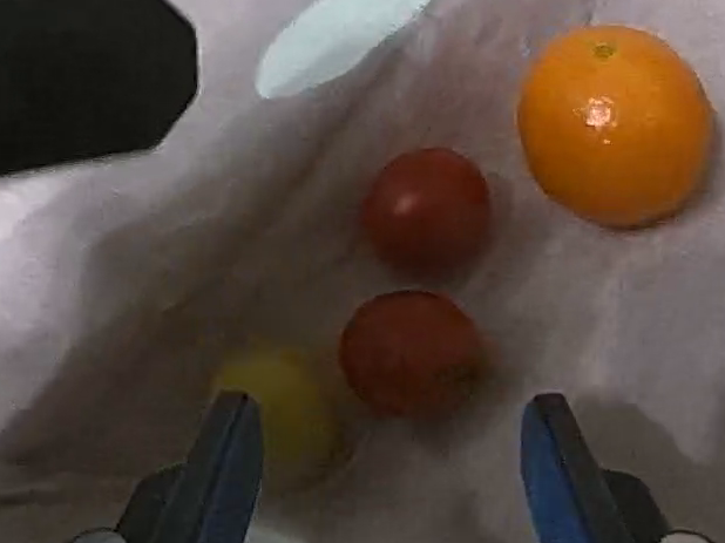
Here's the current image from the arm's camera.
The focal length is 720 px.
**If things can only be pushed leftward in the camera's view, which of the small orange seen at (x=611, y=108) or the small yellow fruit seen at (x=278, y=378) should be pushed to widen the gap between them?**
the small yellow fruit

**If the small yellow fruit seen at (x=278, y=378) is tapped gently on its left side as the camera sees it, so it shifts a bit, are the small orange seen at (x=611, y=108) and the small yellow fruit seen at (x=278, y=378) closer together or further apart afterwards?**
closer together

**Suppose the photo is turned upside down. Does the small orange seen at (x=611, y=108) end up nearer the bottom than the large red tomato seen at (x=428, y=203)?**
yes

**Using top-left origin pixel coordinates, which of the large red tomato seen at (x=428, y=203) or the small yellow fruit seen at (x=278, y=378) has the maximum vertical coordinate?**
the small yellow fruit

